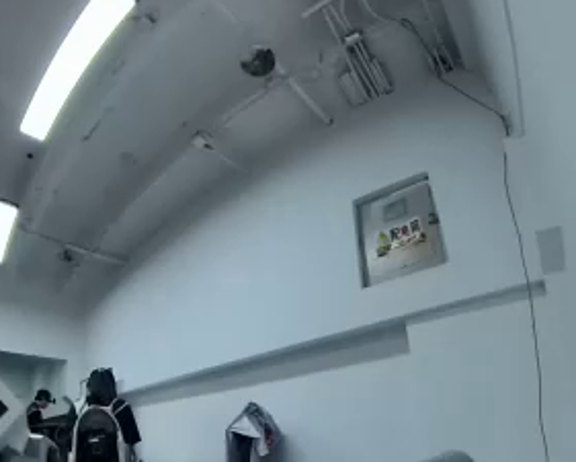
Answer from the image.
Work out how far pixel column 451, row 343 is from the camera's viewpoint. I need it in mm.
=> About 1121 millimeters
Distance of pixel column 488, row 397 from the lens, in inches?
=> About 35.9 inches
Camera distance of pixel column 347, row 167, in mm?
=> About 1969 millimeters
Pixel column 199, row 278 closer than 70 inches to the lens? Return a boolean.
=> False
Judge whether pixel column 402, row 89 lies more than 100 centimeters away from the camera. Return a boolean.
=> True
